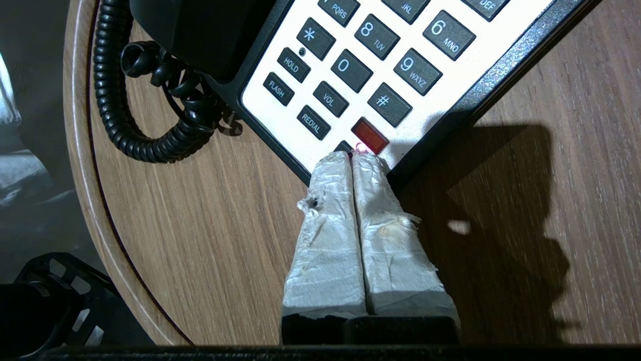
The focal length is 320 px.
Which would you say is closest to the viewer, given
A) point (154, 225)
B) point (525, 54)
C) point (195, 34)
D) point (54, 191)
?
point (525, 54)

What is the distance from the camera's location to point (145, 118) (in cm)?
21.7

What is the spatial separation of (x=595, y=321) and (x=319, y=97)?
0.152 meters

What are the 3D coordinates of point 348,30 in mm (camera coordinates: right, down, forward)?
(10, -60, 126)

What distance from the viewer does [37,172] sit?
0.430 m

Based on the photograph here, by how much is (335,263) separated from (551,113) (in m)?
0.117

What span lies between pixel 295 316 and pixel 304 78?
10.1 cm

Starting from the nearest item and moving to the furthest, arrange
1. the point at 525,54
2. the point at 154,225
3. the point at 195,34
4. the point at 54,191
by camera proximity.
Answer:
the point at 525,54, the point at 195,34, the point at 154,225, the point at 54,191

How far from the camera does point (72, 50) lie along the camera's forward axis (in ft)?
0.754

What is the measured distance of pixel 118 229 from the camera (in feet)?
0.791

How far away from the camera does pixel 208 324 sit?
0.221 metres

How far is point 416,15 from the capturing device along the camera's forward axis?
4.49 inches

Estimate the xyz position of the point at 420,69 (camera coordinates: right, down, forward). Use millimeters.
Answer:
(36, -41, 118)

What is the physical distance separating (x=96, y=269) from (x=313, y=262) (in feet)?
1.772

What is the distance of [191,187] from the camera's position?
0.205 metres

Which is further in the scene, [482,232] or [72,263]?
[72,263]

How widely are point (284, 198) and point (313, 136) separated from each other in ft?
0.158

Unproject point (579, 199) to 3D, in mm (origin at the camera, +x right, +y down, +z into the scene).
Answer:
(107, 7, 133)

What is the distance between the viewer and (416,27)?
0.377 feet

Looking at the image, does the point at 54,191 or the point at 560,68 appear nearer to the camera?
the point at 560,68

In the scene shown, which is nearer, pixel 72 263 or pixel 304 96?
pixel 304 96

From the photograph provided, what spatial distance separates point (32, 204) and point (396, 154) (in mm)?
550

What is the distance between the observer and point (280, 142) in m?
0.149
